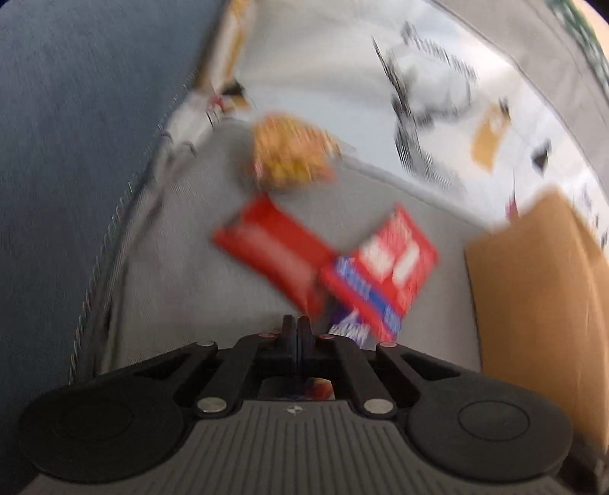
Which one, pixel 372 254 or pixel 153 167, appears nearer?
pixel 153 167

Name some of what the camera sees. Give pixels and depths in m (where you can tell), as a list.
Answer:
- long red packet (272,251): 0.178 m
- open cardboard box (541,289)
- purple packet (348,329)
- red-and-blue packet (388,266): 0.197 m

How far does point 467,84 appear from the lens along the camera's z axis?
0.296 meters

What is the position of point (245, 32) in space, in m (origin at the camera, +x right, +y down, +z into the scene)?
(-0.051, -0.220, 0.214)

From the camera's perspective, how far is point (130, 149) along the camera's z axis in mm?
127

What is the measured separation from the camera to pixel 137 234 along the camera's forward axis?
15.9 centimetres

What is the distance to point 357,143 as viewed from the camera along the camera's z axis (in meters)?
0.289

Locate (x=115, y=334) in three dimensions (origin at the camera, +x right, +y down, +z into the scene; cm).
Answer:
(-10.0, 4.4, 12.9)

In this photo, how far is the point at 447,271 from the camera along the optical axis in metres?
0.252

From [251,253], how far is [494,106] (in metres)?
0.437

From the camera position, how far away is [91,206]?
0.097 meters

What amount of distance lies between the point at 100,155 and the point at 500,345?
316mm

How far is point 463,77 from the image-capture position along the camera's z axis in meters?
0.291

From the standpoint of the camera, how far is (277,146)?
177 mm

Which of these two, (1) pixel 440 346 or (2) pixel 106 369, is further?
(1) pixel 440 346

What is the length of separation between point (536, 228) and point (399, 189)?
0.149m

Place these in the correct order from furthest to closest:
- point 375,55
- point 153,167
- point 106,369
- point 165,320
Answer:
1. point 375,55
2. point 153,167
3. point 165,320
4. point 106,369

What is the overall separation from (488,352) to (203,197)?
0.282 m
